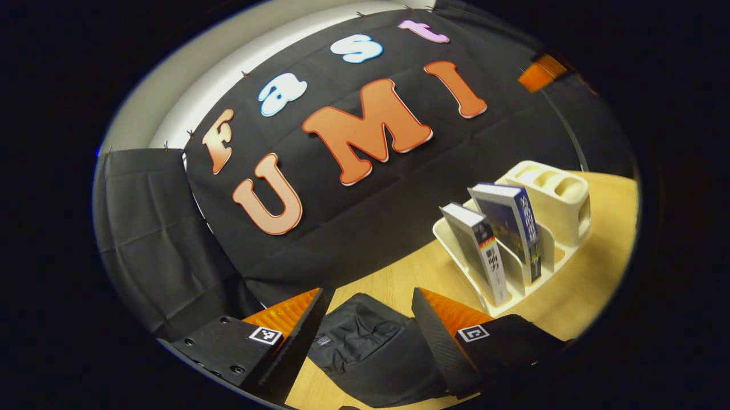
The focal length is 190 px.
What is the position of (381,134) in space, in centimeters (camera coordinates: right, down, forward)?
(5.8, -28.0, 56.0)

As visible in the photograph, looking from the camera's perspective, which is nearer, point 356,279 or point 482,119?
point 482,119

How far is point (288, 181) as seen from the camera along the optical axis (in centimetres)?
63.5

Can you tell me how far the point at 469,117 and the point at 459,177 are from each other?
0.27 m

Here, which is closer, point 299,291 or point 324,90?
point 324,90

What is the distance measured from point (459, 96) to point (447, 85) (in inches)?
2.66

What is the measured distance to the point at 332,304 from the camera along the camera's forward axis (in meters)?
0.67

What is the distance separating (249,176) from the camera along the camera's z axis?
0.64 metres

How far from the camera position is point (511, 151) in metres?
0.54

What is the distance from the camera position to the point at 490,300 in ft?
0.87

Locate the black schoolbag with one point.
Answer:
(370,353)

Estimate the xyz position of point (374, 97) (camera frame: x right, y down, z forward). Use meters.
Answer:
(0.038, -0.435, 0.516)

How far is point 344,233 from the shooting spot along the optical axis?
2.262ft

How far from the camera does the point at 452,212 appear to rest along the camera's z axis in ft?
1.03

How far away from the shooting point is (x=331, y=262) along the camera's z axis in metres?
0.74

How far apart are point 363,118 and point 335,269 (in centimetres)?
69.6

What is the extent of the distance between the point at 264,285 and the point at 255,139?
0.83 metres

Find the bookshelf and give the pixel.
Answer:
(556, 193)
